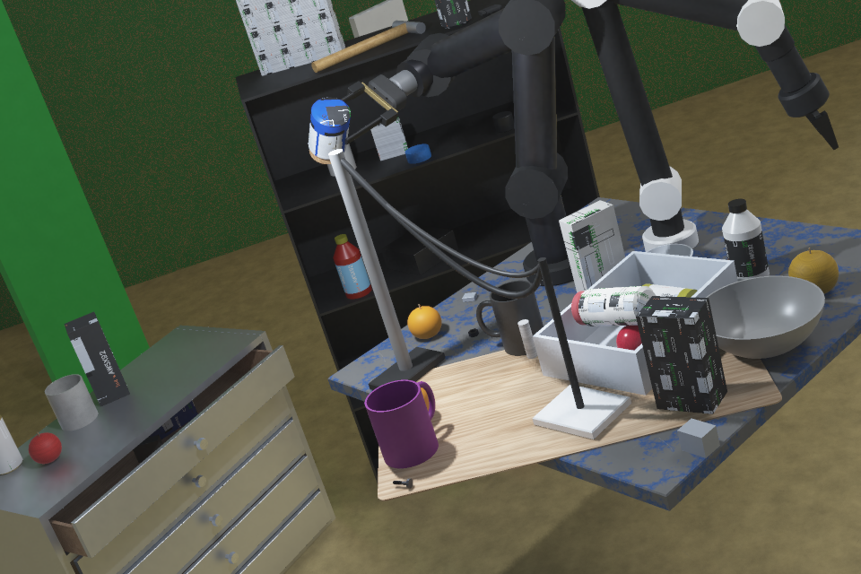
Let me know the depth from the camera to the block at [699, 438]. Roughly 1.66 meters from the viewpoint.
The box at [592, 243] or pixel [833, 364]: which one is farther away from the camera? Pixel [833, 364], by depth.
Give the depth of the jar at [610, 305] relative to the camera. Looks like 1.92 meters.
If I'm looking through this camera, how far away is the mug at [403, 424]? The depth is 1.82 meters.
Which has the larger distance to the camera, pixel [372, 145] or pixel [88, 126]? Pixel [88, 126] is the more distant one.
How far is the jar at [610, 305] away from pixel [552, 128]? Roughly 0.41 meters.
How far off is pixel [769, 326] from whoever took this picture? Pixel [769, 326] sits about 1.92 meters away.
